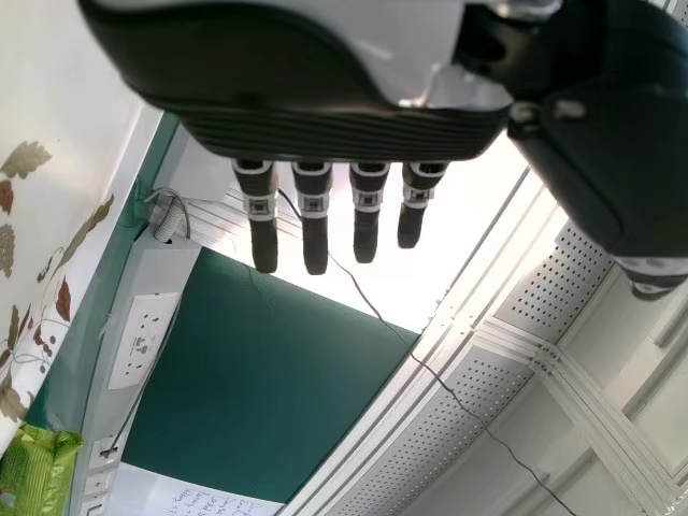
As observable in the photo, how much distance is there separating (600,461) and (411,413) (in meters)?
0.383

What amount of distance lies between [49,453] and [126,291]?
0.321m

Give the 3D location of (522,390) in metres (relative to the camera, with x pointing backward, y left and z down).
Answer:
(-0.853, -0.376, 0.323)

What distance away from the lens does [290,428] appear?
755 mm

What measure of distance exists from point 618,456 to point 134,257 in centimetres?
83.8

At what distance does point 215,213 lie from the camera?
0.568 metres

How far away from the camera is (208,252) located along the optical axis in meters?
0.587

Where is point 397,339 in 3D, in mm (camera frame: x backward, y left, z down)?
(-723, -76, 164)

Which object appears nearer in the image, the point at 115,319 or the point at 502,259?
the point at 115,319

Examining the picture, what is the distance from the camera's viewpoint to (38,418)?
1.740 feet

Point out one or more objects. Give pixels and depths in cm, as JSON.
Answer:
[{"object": "packet", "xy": [40, 471], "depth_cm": 18.4}]

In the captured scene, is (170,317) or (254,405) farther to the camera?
(254,405)

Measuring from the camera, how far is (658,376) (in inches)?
23.83

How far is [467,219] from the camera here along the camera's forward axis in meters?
0.662

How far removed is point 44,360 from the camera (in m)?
0.210

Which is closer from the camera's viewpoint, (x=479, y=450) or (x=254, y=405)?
(x=254, y=405)

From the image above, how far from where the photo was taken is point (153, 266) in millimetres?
509

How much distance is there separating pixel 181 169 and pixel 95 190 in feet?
0.846
